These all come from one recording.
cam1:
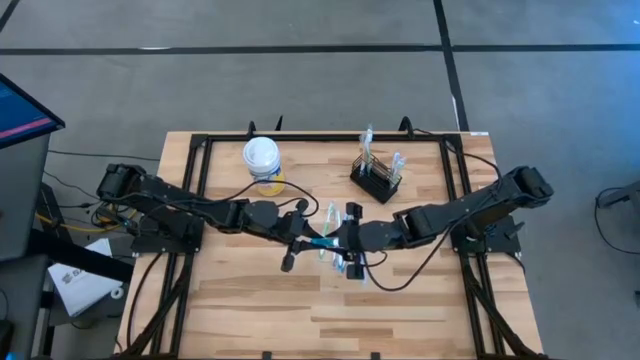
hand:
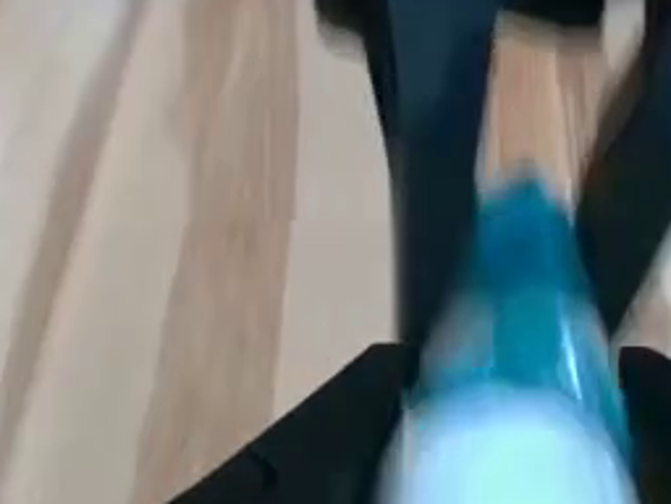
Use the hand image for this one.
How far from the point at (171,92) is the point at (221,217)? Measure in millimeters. 81
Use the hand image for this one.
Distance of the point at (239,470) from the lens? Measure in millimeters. 73
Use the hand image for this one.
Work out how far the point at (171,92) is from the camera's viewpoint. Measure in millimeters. 430
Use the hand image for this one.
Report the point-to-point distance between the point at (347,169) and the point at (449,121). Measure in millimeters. 289
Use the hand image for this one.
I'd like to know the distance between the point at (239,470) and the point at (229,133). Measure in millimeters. 354
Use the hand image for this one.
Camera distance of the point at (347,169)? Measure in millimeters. 406
